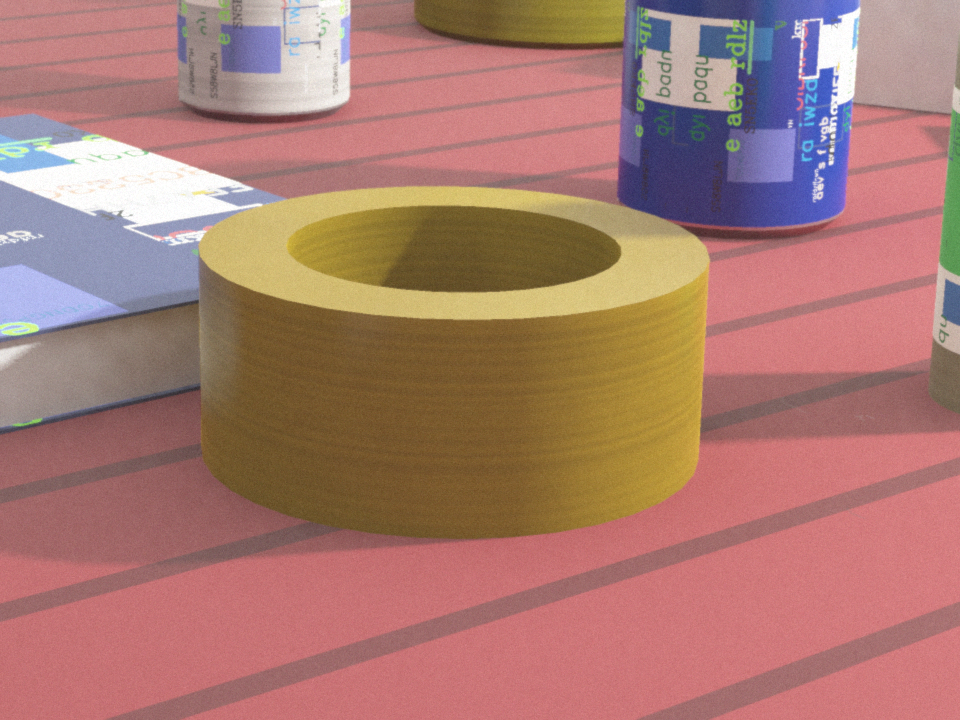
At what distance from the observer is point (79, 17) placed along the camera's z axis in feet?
3.579

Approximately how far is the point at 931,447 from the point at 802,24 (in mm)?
201

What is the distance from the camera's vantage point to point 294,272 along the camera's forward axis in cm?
50.0

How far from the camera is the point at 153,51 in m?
1.011

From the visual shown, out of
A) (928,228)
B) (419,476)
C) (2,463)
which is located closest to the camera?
(419,476)

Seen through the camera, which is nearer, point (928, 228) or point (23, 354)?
point (23, 354)

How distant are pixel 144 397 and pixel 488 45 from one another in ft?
1.678

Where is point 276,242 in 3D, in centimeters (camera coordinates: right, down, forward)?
(-4.6, -2.7, 52.4)

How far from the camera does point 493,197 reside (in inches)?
22.40

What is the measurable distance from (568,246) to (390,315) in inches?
3.61

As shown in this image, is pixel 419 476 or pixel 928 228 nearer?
pixel 419 476

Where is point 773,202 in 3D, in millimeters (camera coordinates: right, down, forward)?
(91, -49, 719)

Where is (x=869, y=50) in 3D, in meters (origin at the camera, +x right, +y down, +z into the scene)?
(0.156, -0.124, 0.925)

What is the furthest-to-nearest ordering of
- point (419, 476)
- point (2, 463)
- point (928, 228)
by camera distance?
point (928, 228)
point (2, 463)
point (419, 476)

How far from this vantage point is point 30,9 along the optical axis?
3.639 feet

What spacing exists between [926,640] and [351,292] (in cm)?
13.9

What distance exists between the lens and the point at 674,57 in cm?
71.2

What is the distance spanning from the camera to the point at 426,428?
47.7cm

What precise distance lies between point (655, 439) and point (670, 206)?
0.774ft

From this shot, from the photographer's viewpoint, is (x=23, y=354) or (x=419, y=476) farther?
(x=23, y=354)

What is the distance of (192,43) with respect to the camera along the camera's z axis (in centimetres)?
87.1

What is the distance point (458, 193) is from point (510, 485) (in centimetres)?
11.3

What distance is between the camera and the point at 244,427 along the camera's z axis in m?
0.499
